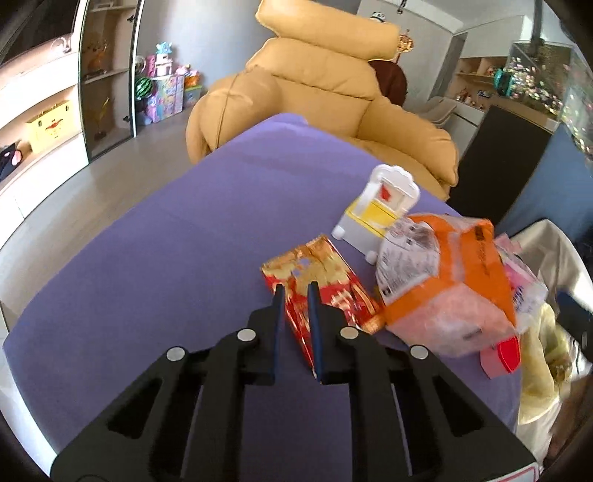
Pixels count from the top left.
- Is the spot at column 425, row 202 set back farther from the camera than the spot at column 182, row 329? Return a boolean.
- True
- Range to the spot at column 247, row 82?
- 402 millimeters.
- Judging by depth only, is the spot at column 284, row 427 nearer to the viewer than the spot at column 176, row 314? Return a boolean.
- True
